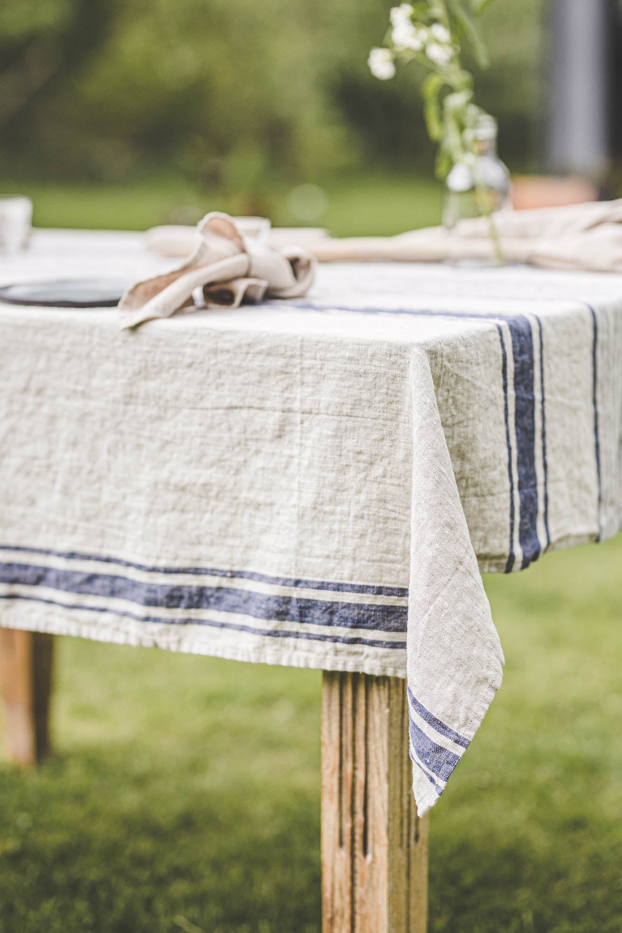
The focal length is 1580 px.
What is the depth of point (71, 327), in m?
1.457
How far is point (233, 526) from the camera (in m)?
1.411
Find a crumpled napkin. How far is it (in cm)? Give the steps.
Pixel: (220, 274)
Edge pixels: (119, 302), (309, 254)
Apparent size = sqrt((309 - 119)^2 + (302 - 254)^2) = 196 px
Physical size: about 19.0 cm
Distance = focal length * physical size / apparent size = 1580 * 19.0 / 196 = 153.2 cm
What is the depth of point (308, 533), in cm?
137.3
